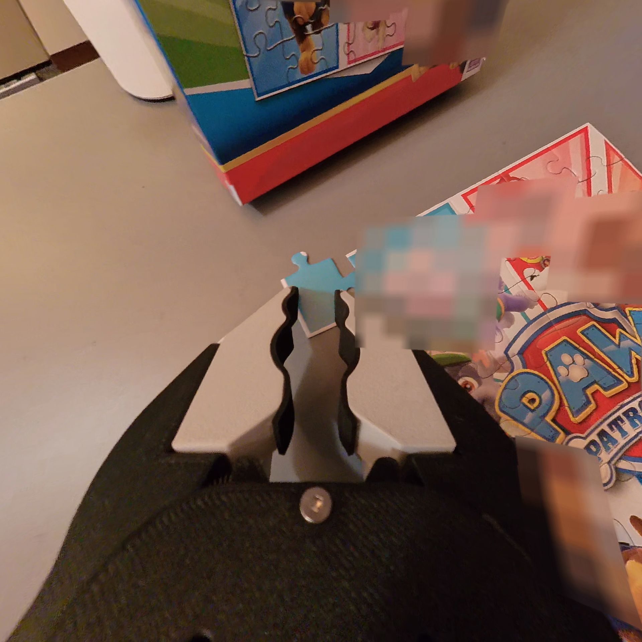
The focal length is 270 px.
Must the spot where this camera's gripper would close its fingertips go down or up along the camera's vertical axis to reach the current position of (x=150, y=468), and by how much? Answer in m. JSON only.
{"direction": "down", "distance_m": 0.047}

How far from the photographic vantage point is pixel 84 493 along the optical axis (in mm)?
133

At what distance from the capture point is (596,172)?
0.175m

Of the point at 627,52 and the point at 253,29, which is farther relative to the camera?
the point at 627,52

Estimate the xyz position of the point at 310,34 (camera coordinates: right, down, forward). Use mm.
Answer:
(-5, -123, 116)

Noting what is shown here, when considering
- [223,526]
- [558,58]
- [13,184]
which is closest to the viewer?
[223,526]

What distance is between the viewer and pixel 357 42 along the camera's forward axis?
127 millimetres

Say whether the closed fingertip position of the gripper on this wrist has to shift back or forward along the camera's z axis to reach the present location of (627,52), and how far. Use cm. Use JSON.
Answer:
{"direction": "forward", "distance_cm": 4.5}

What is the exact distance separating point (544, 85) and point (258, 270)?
241 mm

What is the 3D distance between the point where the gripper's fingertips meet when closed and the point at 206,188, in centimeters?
10.4

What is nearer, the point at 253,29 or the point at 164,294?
the point at 253,29

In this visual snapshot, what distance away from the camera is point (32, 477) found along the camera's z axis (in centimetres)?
13.5

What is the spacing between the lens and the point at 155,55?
116 millimetres

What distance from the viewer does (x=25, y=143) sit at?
179mm

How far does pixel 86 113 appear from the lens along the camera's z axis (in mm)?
185

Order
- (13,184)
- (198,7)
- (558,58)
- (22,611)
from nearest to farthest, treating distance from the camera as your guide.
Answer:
(198,7) → (22,611) → (13,184) → (558,58)

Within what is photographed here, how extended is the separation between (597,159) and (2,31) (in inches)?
17.18

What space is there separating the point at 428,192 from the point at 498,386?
12.4cm

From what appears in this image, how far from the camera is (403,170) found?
17.6 cm

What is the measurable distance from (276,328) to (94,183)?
17.2 centimetres

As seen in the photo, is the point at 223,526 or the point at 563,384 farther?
the point at 563,384

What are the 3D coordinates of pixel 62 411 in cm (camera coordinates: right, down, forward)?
(-13.6, 4.8, 14.2)

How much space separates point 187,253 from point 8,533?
16.2 cm

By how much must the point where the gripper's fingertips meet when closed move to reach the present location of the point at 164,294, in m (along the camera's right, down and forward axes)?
(-0.091, -0.001, 0.004)

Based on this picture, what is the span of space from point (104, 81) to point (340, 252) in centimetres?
21.2

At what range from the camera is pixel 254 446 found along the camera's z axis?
66 mm

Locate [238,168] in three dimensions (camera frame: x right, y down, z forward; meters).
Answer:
(-0.042, -0.078, 0.139)
